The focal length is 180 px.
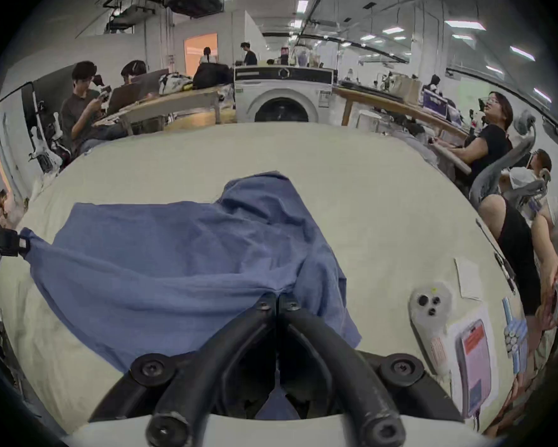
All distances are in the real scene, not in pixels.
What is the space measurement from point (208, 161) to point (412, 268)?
50.4 cm

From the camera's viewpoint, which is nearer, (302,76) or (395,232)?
(395,232)

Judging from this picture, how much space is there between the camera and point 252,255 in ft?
0.703

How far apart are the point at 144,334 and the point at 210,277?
4.55 inches

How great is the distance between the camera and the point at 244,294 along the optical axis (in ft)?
0.583

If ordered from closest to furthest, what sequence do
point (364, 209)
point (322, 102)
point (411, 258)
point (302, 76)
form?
point (411, 258) → point (364, 209) → point (302, 76) → point (322, 102)

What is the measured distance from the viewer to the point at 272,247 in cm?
23.3

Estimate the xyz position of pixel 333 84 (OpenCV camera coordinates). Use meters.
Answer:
(0.330, -0.821, 0.827)

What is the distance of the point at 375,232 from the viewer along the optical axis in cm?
27.7

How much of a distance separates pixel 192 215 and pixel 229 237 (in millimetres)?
71

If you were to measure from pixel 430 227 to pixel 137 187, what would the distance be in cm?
68.0

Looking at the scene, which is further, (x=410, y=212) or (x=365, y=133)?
(x=365, y=133)

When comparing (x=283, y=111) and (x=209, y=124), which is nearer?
(x=283, y=111)

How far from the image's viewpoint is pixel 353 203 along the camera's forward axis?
1.075 feet

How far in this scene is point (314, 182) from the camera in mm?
372

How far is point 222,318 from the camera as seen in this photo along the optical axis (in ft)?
0.555

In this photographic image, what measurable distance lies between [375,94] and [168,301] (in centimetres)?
133.2

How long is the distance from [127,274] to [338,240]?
31.8 centimetres

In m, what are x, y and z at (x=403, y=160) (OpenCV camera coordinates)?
(0.455, -0.225, 0.524)

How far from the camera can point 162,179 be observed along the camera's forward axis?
0.373 meters

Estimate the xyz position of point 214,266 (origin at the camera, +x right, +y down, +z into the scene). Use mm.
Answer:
(-80, 54, 210)

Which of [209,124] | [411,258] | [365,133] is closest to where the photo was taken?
[411,258]

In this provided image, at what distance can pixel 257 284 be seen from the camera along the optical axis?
183 millimetres
